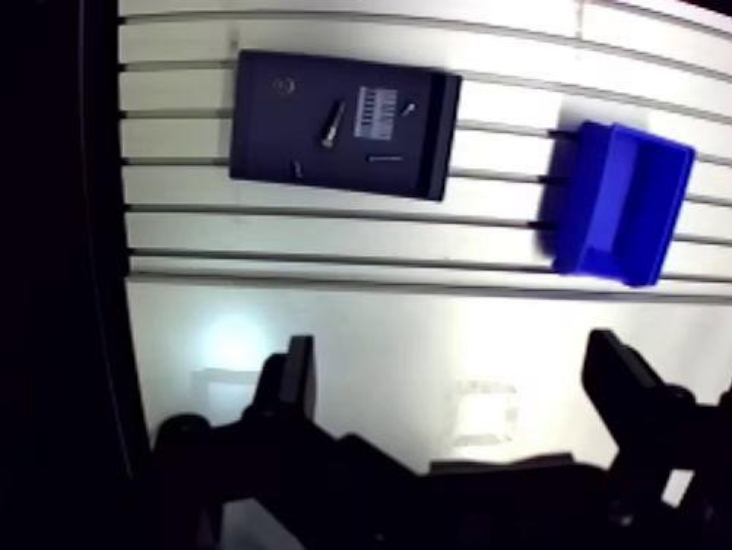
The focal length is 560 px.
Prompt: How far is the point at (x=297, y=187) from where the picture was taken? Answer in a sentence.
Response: Measured from the camera, the point at (x=297, y=187) is 0.562 metres away.

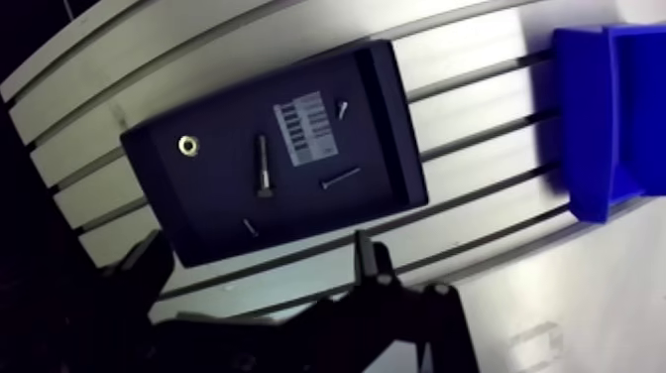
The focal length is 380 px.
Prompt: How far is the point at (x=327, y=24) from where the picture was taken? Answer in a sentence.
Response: Measured from the camera, the point at (x=327, y=24) is 0.254 metres away.

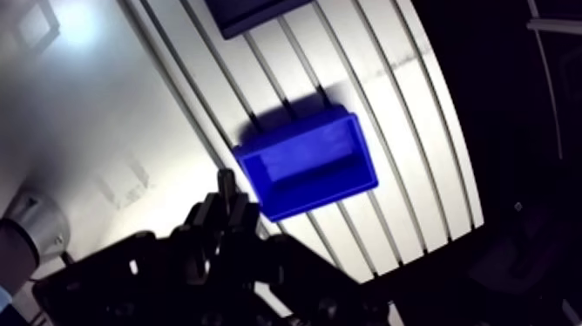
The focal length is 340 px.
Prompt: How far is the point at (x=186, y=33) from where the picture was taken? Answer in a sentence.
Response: Measured from the camera, the point at (x=186, y=33) is 0.418 metres away.

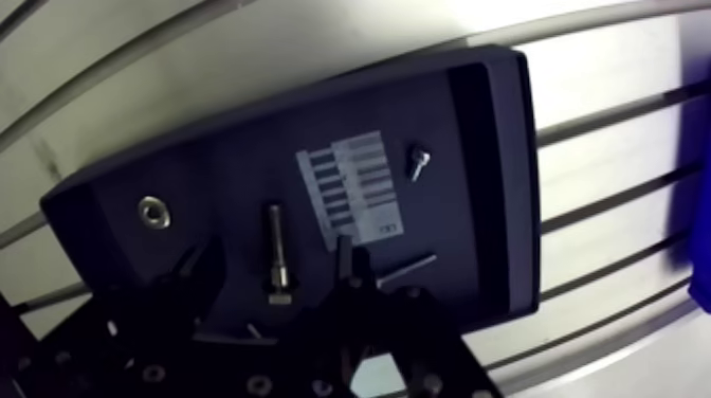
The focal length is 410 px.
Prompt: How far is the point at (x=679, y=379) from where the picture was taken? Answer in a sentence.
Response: Measured from the camera, the point at (x=679, y=379) is 0.274 metres away.

